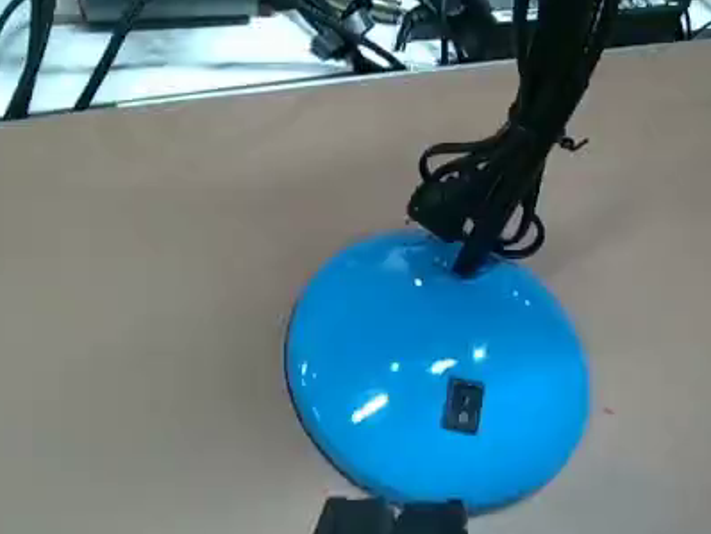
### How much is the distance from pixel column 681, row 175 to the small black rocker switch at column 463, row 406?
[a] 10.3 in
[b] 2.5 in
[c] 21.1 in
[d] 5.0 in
a

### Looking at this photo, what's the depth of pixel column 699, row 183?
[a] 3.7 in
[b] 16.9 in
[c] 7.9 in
b

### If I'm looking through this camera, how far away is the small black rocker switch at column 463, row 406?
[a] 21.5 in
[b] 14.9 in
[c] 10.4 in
c

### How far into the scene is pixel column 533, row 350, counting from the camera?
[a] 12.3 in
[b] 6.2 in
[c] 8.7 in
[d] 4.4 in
a

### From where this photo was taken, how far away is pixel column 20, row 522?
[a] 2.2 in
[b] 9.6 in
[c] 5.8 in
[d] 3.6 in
b

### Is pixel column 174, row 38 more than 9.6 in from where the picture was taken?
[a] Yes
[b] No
a

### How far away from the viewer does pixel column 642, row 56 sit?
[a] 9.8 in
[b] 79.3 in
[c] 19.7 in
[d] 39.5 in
c

